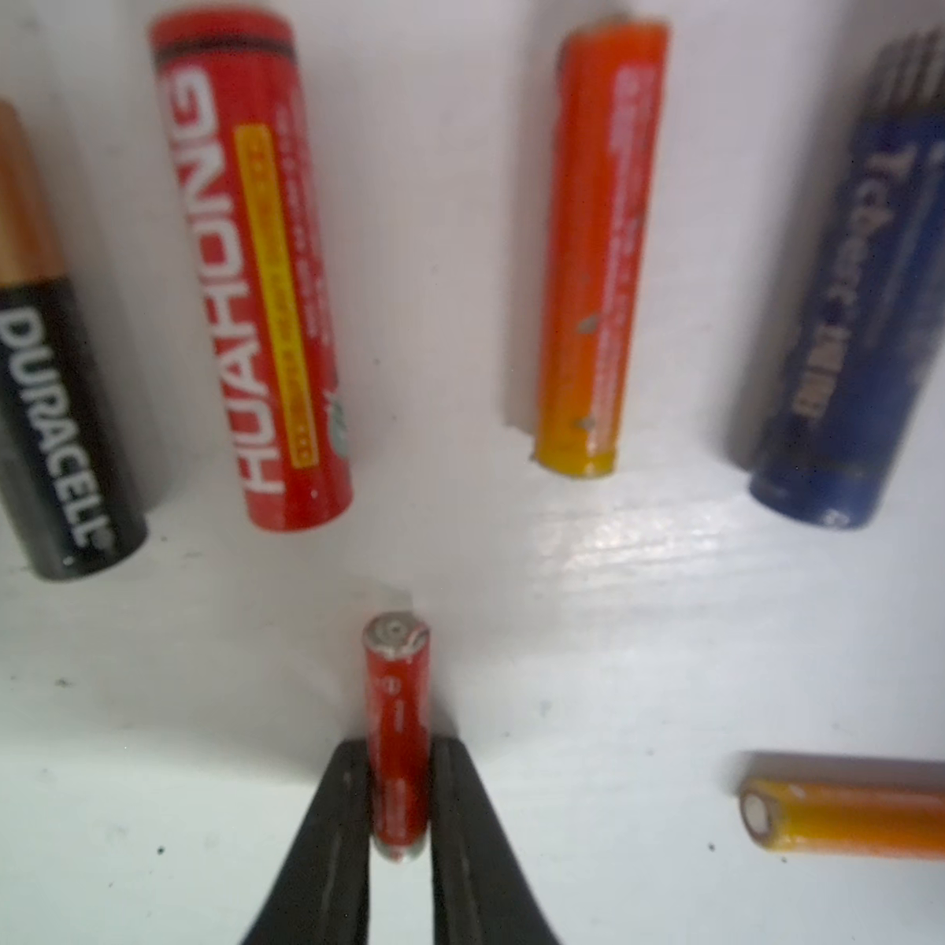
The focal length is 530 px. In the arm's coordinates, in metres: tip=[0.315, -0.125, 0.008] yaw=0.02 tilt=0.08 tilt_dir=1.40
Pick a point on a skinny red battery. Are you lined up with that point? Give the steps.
Skinny red battery: pixel (396, 711)
Going straight down, the gripper lands at: (407, 766)
Offset right in the image: about -0.002 m
Offset up in the image: about 0.019 m
Image right, in the arm's axes = (cos(yaw), sin(yaw)) = (cos(0.02), sin(0.02)) = (1.000, 0.020)
Image up, in the arm's axes = (-sin(yaw), cos(yaw)) = (-0.020, 1.000)
Move = offset right * image right + offset up * image up = -0.002 * (1.000, 0.020) + 0.019 * (-0.020, 1.000) = (-0.002, 0.019) m
Target = tip + move = (0.315, -0.125) + (-0.002, 0.019) = (0.313, -0.106) m
Distance to move = sqrt((-0.002)^2 + 0.019^2) = 0.019 m
Lined up (within 0.02 m)? 0.019 < 0.02, so yes
